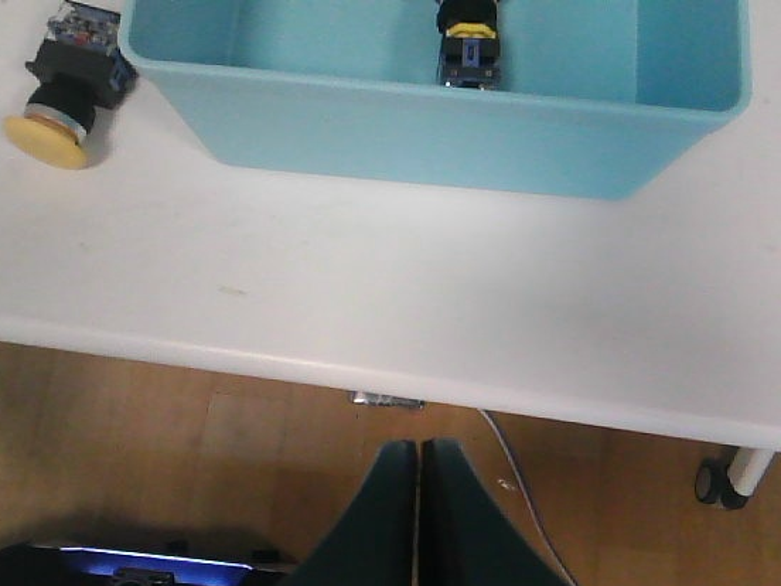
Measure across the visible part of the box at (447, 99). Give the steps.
Real size ≈ 22.2 cm
Edges: (169, 99), (747, 99)
Size in pixels = 747 - 169 = 578 px
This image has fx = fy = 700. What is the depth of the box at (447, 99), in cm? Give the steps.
Depth = focal length · real size / size in pixels = 700 · 22.2 / 578 = 26.9 cm
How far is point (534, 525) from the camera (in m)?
1.083
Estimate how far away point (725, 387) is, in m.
0.340
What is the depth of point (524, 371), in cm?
33.7
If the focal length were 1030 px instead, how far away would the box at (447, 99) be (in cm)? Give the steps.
Depth = focal length · real size / size in pixels = 1030 · 22.2 / 578 = 39.6 cm
